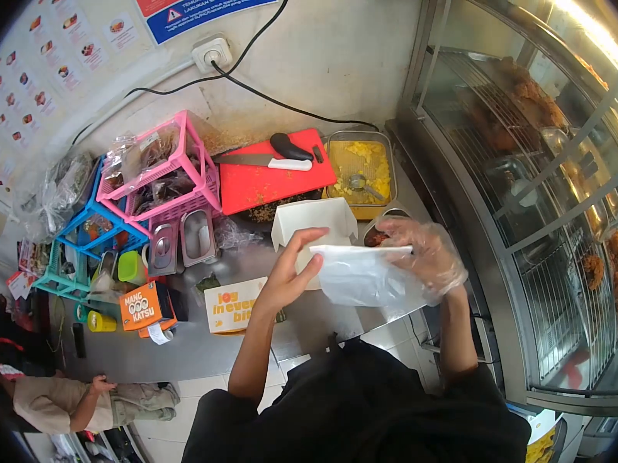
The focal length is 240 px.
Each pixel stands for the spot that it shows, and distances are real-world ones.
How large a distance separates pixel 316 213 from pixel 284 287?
1.021 ft

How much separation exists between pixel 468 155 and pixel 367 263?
19.78 inches

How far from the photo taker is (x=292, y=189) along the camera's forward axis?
674 mm

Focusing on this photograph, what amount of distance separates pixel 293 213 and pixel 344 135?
0.425 meters

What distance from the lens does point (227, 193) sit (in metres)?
0.704

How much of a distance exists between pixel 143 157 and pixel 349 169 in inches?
24.62

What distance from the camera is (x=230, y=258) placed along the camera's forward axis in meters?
0.711

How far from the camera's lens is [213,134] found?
0.671 metres

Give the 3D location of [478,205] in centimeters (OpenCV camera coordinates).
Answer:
(45.4, -6.9, 51.7)

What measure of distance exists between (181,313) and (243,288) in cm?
29.6

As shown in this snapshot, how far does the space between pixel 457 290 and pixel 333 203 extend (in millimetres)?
387

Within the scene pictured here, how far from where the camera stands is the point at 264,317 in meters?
0.324

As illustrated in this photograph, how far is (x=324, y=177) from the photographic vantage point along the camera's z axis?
682 millimetres

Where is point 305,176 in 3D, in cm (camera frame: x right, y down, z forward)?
(-1.0, -16.3, 68.9)

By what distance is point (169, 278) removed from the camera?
72.2 cm

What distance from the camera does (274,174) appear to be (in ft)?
2.303

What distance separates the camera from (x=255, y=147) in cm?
83.8

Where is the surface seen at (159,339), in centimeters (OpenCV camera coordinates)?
(-45.7, 32.8, 56.4)
